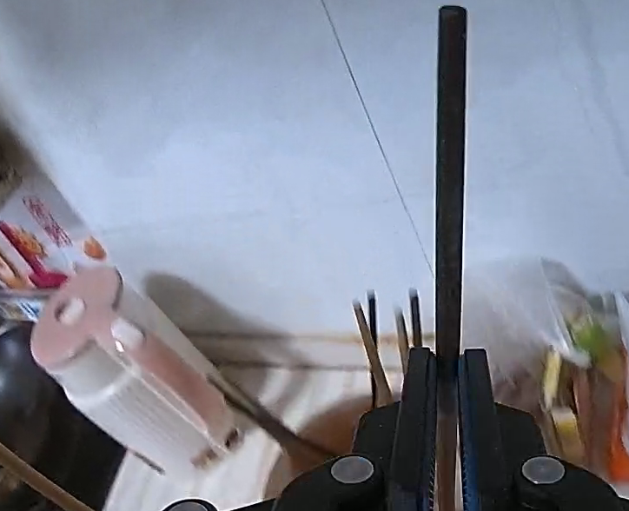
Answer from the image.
[request] Pixel <405, 174> is how far from the camera?
A: 15.6 inches B: 8.0 inches
[reply] A
[request] So how far away from us is pixel <208, 272> in this picture?
A: 23.0 inches B: 33.4 inches
[reply] A
[request] Is it more than 50 inches from the camera to pixel <110, 472>?
A: No B: Yes
[reply] A
[request] Need depth of pixel <245, 459> from the camera.
A: 11.2 inches B: 23.2 inches C: 33.4 inches D: 16.1 inches
[reply] B
[request] How far from the camera would you say pixel <16, 306> is?
A: 53.8 inches B: 80.2 inches C: 36.1 inches
[reply] C
